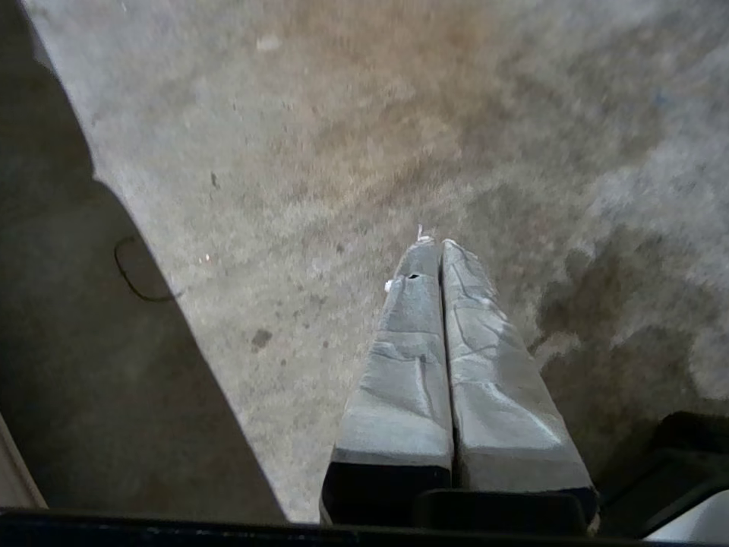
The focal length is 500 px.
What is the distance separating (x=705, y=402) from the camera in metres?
0.554

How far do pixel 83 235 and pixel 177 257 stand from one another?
0.115m

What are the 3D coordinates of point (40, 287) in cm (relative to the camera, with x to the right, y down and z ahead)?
(-38.3, 1.7, 60.0)

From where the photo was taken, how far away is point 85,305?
59.7cm

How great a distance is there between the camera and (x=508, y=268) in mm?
570

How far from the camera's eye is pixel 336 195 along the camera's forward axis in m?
0.583

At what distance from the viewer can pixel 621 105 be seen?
56.6 cm

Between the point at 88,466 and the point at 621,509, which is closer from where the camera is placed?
the point at 621,509

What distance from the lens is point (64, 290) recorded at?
59.9 centimetres

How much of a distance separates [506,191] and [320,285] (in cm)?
24.6

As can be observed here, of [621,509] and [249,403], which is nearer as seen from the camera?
[621,509]

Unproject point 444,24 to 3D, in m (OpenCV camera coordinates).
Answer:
(0.096, -0.294, 0.581)

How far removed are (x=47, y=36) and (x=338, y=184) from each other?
0.390 meters

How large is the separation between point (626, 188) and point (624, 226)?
0.145ft

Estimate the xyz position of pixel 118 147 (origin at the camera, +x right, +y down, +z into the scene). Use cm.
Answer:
(-29.0, -14.9, 59.9)

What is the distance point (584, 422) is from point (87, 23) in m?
0.757

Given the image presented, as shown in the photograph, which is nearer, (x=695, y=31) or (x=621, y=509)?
(x=621, y=509)

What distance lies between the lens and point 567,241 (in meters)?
0.567

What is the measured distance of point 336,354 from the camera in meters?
0.580

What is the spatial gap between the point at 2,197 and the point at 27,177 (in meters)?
0.038

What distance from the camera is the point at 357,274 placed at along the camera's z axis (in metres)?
0.580
